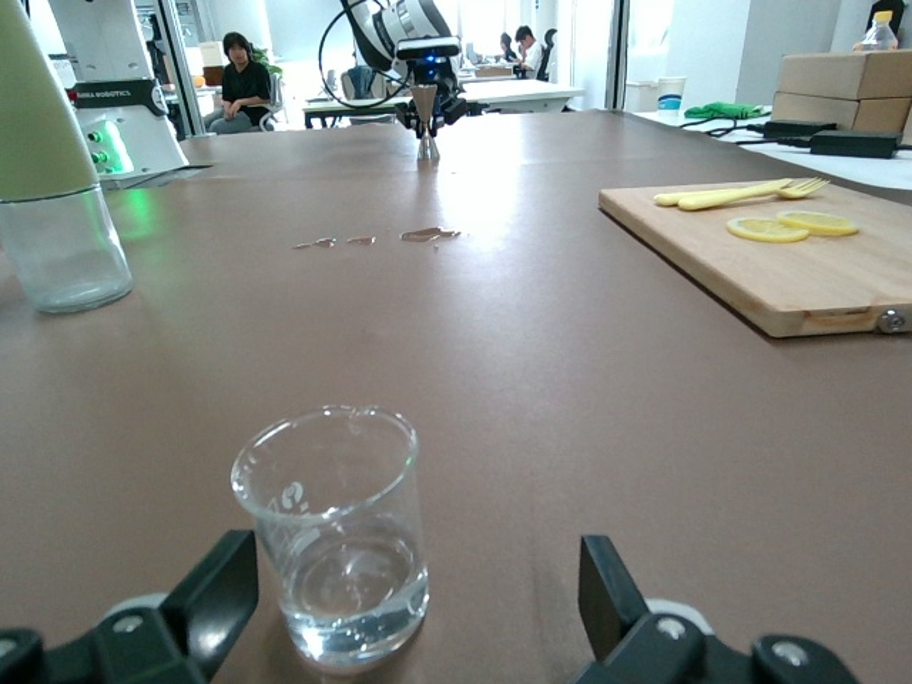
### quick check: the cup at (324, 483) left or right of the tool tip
Left.

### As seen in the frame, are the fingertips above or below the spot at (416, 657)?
Above.

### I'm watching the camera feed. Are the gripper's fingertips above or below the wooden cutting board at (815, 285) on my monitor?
Below.

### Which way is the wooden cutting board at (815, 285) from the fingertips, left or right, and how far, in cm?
23.2 cm to the right.

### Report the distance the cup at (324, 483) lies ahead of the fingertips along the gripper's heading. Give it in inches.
0.4 in.

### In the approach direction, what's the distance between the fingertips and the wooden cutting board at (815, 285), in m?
0.181 m.

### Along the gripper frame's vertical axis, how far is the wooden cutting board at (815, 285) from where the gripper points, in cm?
7.5 cm up.

